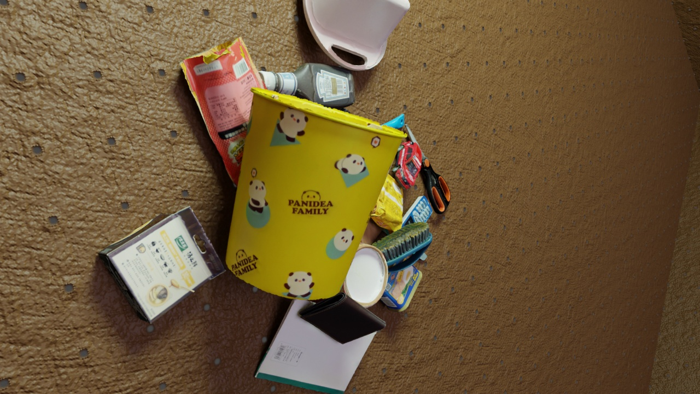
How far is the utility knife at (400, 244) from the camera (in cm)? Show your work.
Edge pixels: (382, 251), (428, 227)
True span parallel to the image plane ≈ 11.1 cm
Apparent span = √((428 − 382)² + (251 − 227)²) = 52 px
Focal length ≈ 500 px
Depth = focal length × true span / apparent span = 500 × 11.1 / 52 = 106.7 cm
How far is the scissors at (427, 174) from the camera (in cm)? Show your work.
Edge pixels: (405, 124), (442, 213)
True span parallel to the image plane ≈ 21.9 cm
Apparent span = √((442 − 405)² + (213 − 124)²) = 96 px
Depth = focal length × true span / apparent span = 500 × 21.9 / 96 = 114.1 cm
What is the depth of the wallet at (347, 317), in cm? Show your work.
Edge pixels: (298, 314), (385, 325)
True span parallel to the image plane ≈ 14.9 cm
Apparent span = √((385 − 298)² + (325 − 314)²) = 88 px
Depth = focal length × true span / apparent span = 500 × 14.9 / 88 = 84.7 cm
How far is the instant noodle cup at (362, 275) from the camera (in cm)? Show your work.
Edge pixels: (378, 249), (357, 303)
True span parallel to the image plane ≈ 10.3 cm
Apparent span = √((378 − 357)² + (303 − 249)²) = 58 px
Depth = focal length × true span / apparent span = 500 × 10.3 / 58 = 88.8 cm
